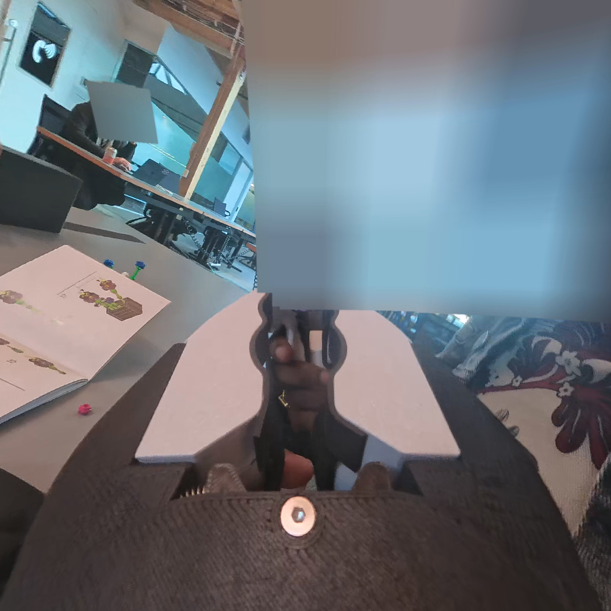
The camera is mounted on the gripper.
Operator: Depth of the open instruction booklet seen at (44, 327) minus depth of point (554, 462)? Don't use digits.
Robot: Eight centimetres.
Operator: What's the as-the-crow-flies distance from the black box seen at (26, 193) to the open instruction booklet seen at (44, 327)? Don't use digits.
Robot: Thirty-two centimetres.
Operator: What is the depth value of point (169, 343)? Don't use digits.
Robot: Thirty-five centimetres.
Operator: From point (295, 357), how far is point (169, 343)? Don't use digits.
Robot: Twenty centimetres.
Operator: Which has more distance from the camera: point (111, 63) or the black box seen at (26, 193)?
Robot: Point (111, 63).
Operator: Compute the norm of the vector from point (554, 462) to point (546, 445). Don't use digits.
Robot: One centimetre.
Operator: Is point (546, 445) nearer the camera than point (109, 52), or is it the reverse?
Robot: Point (546, 445).
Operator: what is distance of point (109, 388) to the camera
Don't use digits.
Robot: Twenty-three centimetres.
